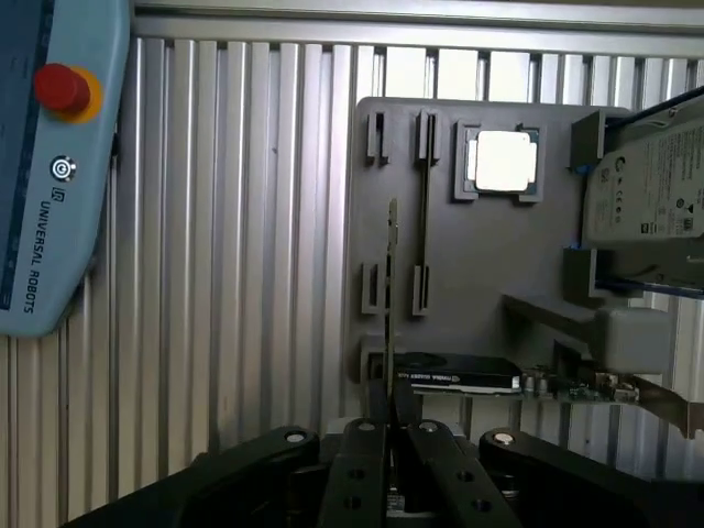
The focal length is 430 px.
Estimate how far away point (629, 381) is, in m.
0.261
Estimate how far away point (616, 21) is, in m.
0.326
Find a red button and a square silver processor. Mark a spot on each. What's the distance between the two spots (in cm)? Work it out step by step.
Red button: at (62, 90), depth ≈ 26.7 cm
Square silver processor: at (502, 158), depth ≈ 30.9 cm
Gap in the image plane ≈ 29.1 cm
Depth gap = 30.9 - 26.7 = 4.2 cm
Straight-line distance = √(gap in the image plane² + depth gap²) = √(29.1² + 4.2²) = 29.4 cm
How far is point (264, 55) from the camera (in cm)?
32.8
